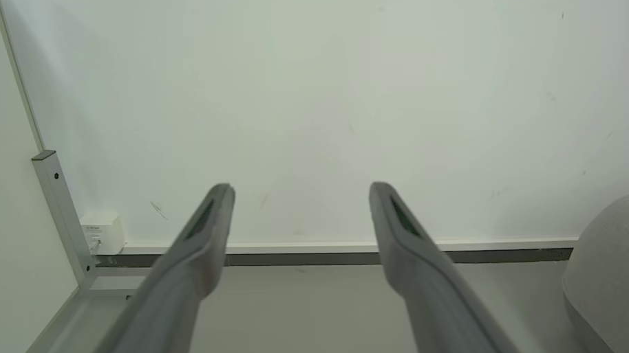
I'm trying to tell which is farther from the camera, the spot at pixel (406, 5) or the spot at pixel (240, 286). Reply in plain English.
I'd go with the spot at pixel (240, 286).
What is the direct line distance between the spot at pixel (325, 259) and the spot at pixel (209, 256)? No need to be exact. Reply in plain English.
I'd say 84 cm.
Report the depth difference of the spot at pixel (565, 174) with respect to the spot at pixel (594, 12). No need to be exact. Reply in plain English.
by 16 cm
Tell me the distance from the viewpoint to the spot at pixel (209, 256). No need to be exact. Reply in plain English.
Roughly 8 cm.
